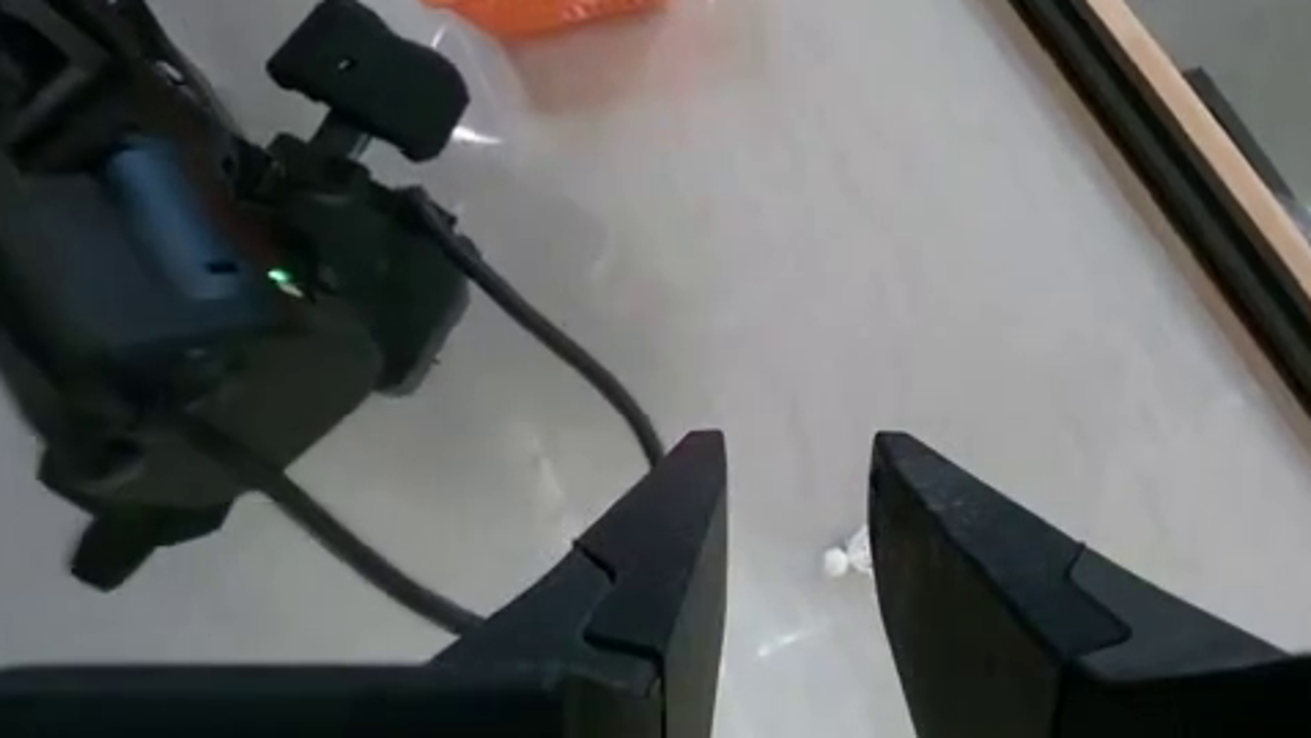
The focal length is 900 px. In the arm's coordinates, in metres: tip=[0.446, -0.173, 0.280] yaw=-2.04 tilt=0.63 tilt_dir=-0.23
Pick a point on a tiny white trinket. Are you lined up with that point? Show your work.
Tiny white trinket: at (837, 563)
Spot straight below the gripper: (870, 546)
Gap right in the picture ≈ -0.013 m
Gap up in the picture ≈ -0.007 m
Picture right, in the arm's axes = (cos(yaw), sin(yaw)) = (cos(-2.04), sin(-2.04)) = (-0.452, -0.892)
Picture up, in the arm's axes = (-sin(yaw), cos(yaw)) = (0.892, -0.452)
Move = gap right · picture right + gap up · picture up = -0.013 · (-0.452, -0.892) + (-0.007) · (0.892, -0.452) = (0.000, 0.015) m
Target = tip + move = (0.446, -0.173) + (0.000, 0.015) = (0.446, -0.158) m
Length of the move = √(0.000² + 0.015²) = 0.015 m
Lined up (within 0.02 m)? 0.015 < 0.02, so yes
